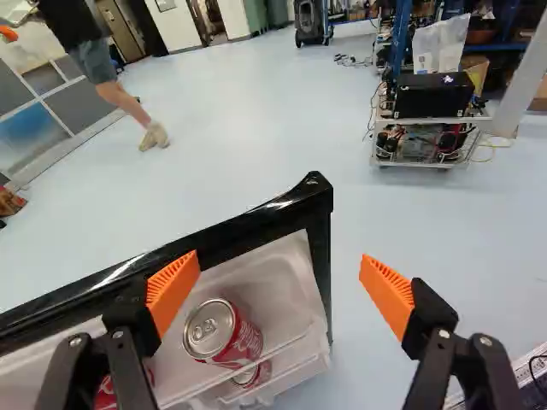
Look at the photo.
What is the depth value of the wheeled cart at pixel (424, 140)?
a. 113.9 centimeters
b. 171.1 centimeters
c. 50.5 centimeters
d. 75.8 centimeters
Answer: a. 113.9 centimeters
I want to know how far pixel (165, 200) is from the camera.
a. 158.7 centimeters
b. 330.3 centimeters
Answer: a. 158.7 centimeters
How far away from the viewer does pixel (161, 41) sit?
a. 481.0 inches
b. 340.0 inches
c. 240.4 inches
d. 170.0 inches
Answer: c. 240.4 inches
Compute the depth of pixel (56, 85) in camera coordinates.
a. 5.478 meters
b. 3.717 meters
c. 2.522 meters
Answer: c. 2.522 meters
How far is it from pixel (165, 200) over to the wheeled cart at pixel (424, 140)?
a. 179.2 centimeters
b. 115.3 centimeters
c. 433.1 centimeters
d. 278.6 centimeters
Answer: a. 179.2 centimeters
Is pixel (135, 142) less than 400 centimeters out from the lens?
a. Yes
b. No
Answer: a. Yes
